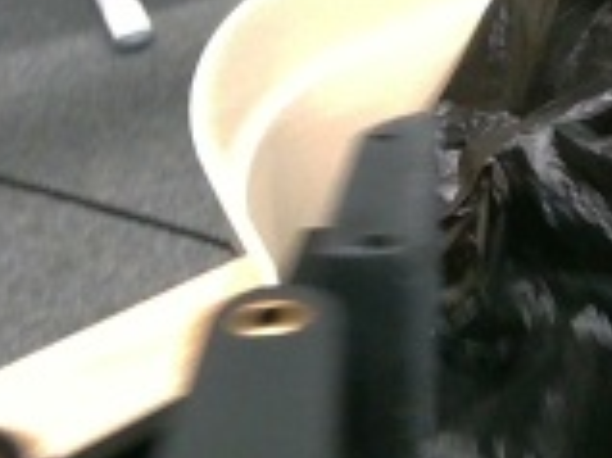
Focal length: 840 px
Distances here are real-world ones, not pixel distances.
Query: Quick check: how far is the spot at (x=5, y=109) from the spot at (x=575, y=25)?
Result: 142.2 centimetres
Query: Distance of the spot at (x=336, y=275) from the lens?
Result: 7.7 centimetres
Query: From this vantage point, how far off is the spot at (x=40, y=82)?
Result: 150.1 centimetres
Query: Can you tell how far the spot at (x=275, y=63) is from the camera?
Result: 14.4 centimetres
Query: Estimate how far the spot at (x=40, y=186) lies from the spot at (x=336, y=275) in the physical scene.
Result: 134.6 centimetres
